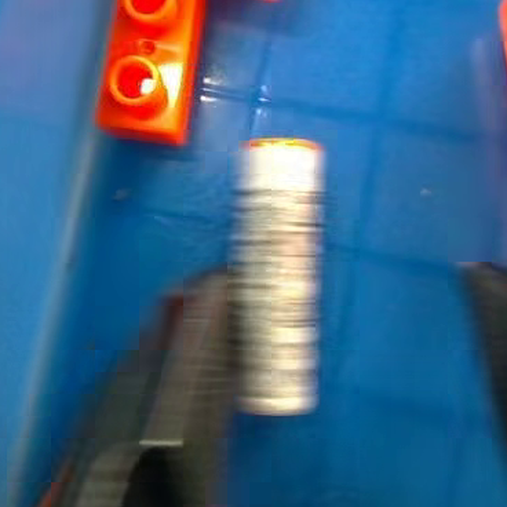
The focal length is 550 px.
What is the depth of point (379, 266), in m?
0.119
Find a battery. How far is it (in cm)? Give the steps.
Pixel: (278, 218)
Edge pixels: (273, 414), (280, 140)
Size in the image = √((280 − 273)² + (414 − 140)²) = 274 px
Physical size ≈ 5.4 cm
Depth = focal length × physical size ÷ size in the image = 550 × 5.4 ÷ 274 = 10.8 cm
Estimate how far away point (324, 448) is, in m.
0.115
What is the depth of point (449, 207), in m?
0.120
